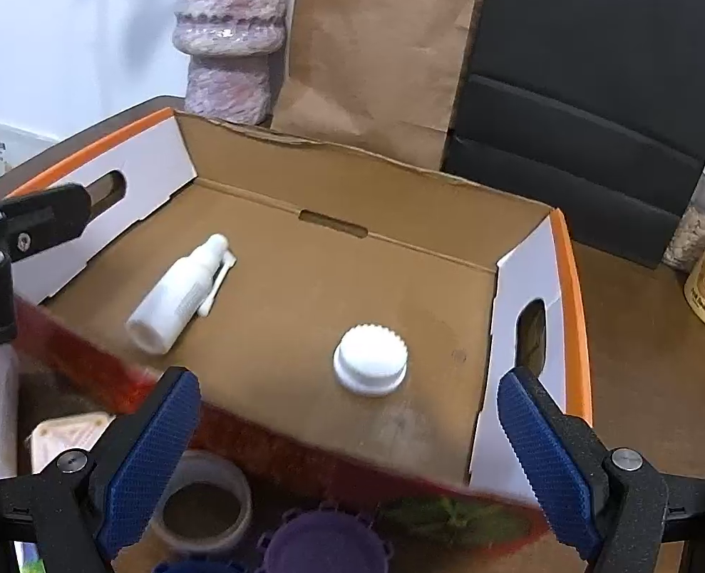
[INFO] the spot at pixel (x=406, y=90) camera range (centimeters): 40.9
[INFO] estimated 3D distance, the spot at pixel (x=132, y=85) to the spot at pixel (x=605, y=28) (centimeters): 66.9
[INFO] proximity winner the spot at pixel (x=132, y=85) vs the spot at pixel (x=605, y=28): spot at pixel (x=605, y=28)
